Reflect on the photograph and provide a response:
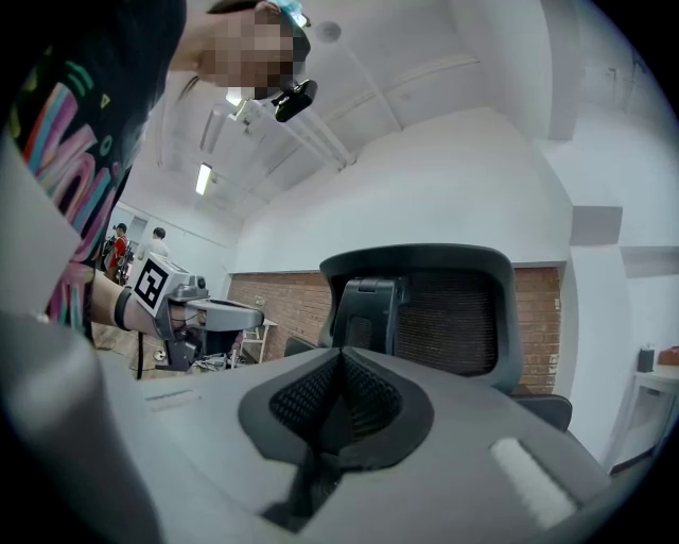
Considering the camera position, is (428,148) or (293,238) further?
(293,238)

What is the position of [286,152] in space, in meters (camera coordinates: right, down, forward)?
(-0.756, -1.644, 1.939)

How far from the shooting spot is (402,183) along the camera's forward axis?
48.07 inches

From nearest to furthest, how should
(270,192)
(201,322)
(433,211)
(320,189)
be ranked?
(201,322), (433,211), (320,189), (270,192)

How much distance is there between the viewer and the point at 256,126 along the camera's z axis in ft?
4.617

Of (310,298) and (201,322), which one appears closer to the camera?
(201,322)

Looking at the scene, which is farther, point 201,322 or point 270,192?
point 270,192

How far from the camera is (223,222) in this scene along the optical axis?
384.4cm

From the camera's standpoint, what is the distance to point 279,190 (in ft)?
9.192

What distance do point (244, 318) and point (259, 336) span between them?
218.9cm

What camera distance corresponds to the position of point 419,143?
3.944 ft

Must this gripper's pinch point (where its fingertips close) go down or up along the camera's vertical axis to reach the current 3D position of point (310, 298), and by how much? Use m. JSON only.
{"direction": "down", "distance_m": 0.266}

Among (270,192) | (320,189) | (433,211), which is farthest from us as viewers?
(270,192)

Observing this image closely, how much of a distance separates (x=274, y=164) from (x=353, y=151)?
1290mm

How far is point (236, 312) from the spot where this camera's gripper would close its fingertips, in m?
0.152

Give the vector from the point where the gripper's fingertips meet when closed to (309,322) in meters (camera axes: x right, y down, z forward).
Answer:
(-0.307, 0.504, 1.465)

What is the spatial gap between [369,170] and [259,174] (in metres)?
2.073

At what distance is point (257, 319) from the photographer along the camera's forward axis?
0.662 feet

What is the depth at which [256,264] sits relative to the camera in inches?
105.23

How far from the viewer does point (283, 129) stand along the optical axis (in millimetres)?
1568

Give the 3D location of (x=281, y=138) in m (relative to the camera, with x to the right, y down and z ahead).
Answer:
(-0.771, -1.708, 1.715)

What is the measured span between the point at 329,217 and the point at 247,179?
7.071 feet

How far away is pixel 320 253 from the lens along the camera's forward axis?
5.344ft

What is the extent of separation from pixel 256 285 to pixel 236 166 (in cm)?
205.8

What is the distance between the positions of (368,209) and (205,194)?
4168mm

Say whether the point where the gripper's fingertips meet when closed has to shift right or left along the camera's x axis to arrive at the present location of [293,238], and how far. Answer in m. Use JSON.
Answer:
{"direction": "left", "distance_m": 0.612}

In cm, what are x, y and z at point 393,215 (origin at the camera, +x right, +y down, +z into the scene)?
(42.1, -41.9, 120.7)
